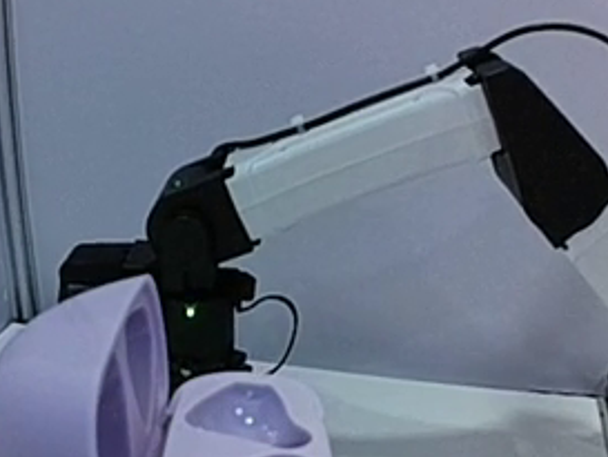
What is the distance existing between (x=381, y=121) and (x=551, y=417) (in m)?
0.435

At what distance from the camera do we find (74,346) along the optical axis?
0.080 metres

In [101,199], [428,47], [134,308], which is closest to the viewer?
[134,308]

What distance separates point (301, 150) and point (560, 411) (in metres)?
0.460

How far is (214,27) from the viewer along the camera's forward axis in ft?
2.570

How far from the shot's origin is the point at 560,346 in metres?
0.837

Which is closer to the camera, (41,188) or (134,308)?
(134,308)

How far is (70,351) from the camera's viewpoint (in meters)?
0.079

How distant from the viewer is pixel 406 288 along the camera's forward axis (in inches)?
33.32

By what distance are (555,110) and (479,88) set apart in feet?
0.167

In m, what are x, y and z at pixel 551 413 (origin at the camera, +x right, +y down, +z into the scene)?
(0.262, 0.193, 0.755)

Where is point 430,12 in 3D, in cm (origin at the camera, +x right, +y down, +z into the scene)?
(13.0, -21.6, 73.7)

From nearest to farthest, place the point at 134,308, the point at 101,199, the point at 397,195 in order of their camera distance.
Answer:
the point at 134,308, the point at 397,195, the point at 101,199

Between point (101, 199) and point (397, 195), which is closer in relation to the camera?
point (397, 195)

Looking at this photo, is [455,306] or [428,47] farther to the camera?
[455,306]

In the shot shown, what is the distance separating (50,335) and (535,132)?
42.3cm

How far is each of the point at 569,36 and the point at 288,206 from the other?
0.397 m

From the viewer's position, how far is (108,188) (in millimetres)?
877

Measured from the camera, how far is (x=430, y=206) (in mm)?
808

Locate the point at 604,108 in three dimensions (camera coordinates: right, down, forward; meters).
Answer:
(0.312, -0.122, 0.737)

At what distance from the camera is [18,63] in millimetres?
843

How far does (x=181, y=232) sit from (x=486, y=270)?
434 millimetres

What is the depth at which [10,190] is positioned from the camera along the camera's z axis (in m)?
0.890
